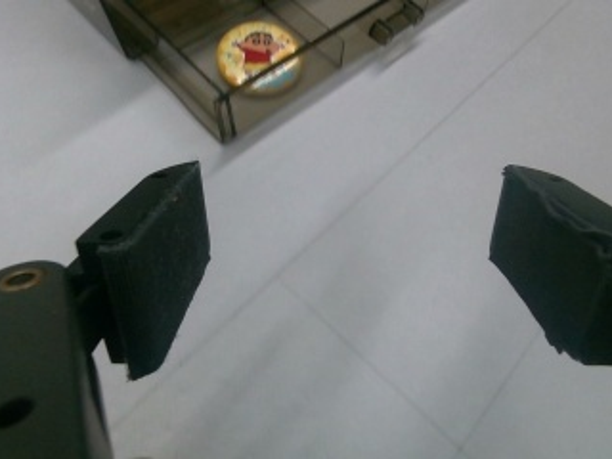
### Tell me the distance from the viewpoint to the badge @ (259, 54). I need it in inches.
8.4 in

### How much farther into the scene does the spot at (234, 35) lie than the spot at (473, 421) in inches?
2.8 in

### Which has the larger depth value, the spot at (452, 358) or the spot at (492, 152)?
the spot at (492, 152)

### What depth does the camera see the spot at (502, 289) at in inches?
6.7 in

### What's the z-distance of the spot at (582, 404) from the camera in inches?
5.9 in

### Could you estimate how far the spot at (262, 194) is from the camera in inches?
7.4 in

